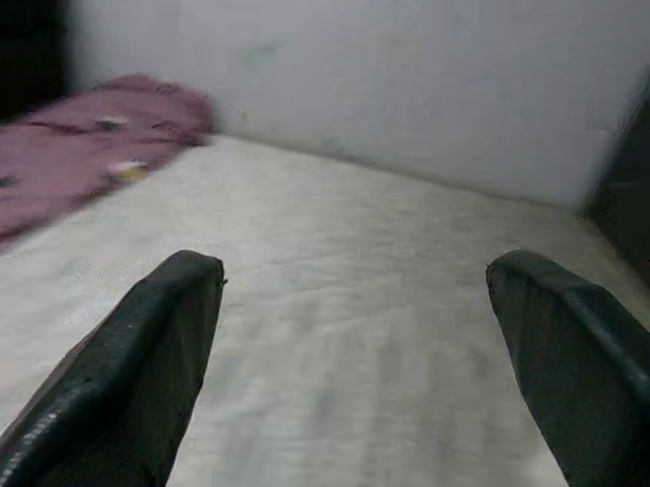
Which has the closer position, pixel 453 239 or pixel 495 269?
pixel 495 269

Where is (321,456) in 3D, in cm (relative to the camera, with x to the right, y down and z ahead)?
(-0.4, 25.6, 49.0)

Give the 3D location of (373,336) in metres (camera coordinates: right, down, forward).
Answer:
(0.079, 0.159, 0.682)

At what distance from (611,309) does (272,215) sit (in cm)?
93.3

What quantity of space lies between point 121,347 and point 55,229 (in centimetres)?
89.7

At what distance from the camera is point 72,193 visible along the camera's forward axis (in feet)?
2.937

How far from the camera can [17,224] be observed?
766mm

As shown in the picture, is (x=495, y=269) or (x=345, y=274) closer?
(x=495, y=269)

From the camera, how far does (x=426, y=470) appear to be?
0.496 metres

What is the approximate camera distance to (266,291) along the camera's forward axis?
737mm

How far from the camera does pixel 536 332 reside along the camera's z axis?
83 mm

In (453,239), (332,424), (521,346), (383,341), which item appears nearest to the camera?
(521,346)

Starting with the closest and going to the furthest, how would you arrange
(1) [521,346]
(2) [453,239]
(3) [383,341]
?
(1) [521,346]
(3) [383,341]
(2) [453,239]

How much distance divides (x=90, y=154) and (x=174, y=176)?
0.705 feet

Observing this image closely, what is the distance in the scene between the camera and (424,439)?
1.742 ft

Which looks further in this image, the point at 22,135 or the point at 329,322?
the point at 22,135

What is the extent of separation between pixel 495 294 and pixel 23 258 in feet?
2.737

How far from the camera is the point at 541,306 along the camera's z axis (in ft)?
0.265

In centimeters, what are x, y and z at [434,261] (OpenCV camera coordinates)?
(24.2, 4.7, 91.6)

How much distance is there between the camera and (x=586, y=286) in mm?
76

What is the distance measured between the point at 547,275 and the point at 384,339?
621 millimetres

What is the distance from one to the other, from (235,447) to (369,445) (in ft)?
0.534

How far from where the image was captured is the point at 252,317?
26.69 inches
